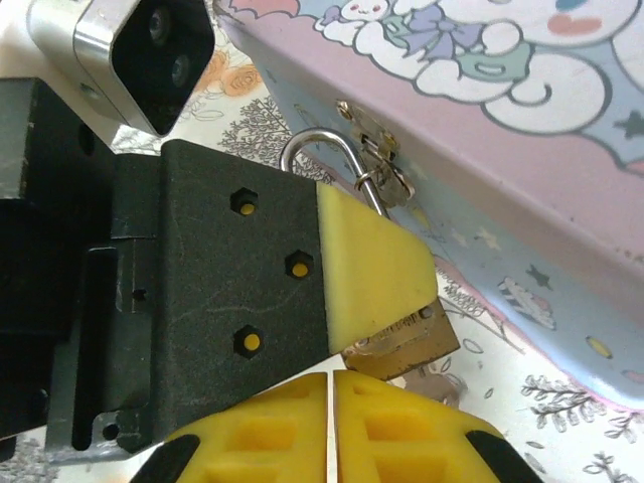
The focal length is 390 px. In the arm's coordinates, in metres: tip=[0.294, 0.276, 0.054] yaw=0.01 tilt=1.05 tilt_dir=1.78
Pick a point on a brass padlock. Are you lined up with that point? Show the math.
Brass padlock: at (403, 347)
Where the gripper would land if lowered straight down: (329, 390)
Error right in the picture ≈ 0.017 m
Error up in the picture ≈ 0.010 m
Picture right, in the arm's axes = (cos(yaw), sin(yaw)) = (cos(0.01), sin(0.01)) = (1.000, 0.010)
Picture up, in the arm's axes = (-sin(yaw), cos(yaw)) = (-0.010, 1.000)
Move = error right × picture right + error up × picture up = 0.017 × (1.000, 0.010) + 0.010 × (-0.010, 1.000) = (0.017, 0.010) m
Target = tip + move = (0.294, 0.276) + (0.017, 0.010) = (0.311, 0.286) m
Distance to move = √(0.017² + 0.010²) = 0.01972 m
Lined up (within 0.02 m)? 0.01972 < 0.02, so yes
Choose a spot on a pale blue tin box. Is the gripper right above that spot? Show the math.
Pale blue tin box: at (523, 131)
Where the gripper would land if lowered straight down: (329, 390)
Error right in the picture ≈ 0.049 m
Error up in the picture ≈ 0.034 m
Picture right, in the arm's axes = (cos(yaw), sin(yaw)) = (cos(0.01), sin(0.01)) = (1.000, 0.010)
Picture up, in the arm's axes = (-sin(yaw), cos(yaw)) = (-0.010, 1.000)
Move = error right × picture right + error up × picture up = 0.049 × (1.000, 0.010) + 0.034 × (-0.010, 1.000) = (0.049, 0.034) m
Target = tip + move = (0.294, 0.276) + (0.049, 0.034) = (0.343, 0.310) m
Distance to move = √(0.049² + 0.034²) = 0.060 m
Lined up (within 0.02 m)? 0.060 ≥ 0.02, so no
